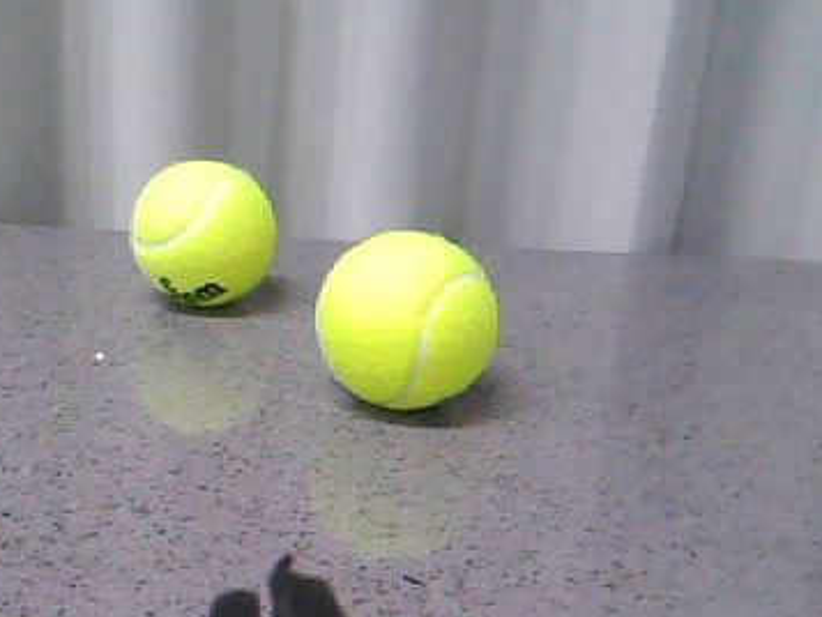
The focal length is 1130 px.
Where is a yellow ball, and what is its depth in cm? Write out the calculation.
Pixel: (406, 305)
Endpoints: (322, 350), (490, 287)
Span in pixels = √((490 − 322)² + (350 − 287)²) = 179 px
Physical span ≈ 6.4 cm
Depth = focal length × physical span / span in pixels = 1130 × 6.4 / 179 = 40.4 cm
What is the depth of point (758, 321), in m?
0.545
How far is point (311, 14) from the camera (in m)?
0.638
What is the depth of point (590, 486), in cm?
37.6
